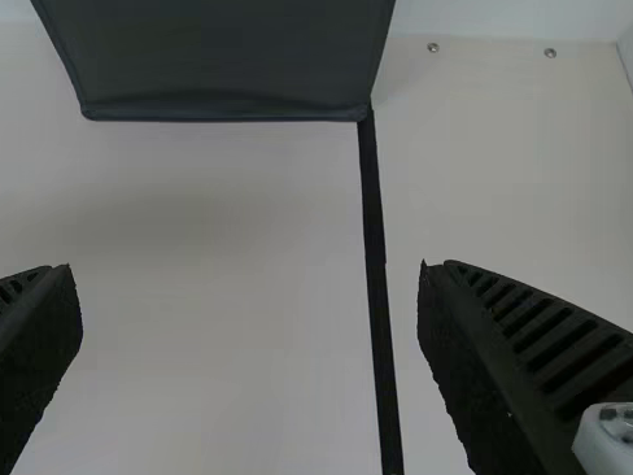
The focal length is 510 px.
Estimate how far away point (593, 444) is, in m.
0.06
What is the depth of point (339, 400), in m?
0.42
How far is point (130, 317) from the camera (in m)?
0.44
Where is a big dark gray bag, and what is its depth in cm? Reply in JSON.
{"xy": [213, 43], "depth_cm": 43.5}
